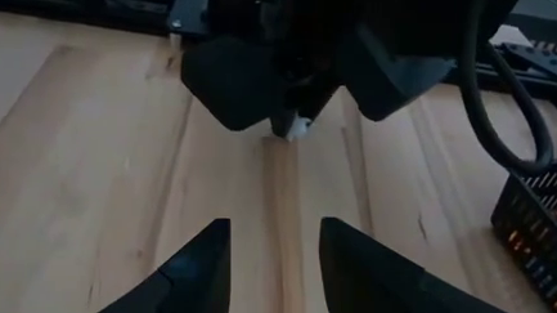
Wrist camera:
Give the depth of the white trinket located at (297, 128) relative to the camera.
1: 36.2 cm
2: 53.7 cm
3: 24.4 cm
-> 1: 36.2 cm
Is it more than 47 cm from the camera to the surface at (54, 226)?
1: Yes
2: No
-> 2: No
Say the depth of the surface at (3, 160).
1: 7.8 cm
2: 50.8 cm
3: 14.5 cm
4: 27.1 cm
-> 4: 27.1 cm
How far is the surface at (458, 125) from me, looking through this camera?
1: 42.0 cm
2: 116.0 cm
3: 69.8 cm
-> 1: 42.0 cm
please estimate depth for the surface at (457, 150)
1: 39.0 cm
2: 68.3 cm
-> 1: 39.0 cm
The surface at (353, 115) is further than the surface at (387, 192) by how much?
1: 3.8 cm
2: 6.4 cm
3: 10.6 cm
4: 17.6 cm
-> 2: 6.4 cm
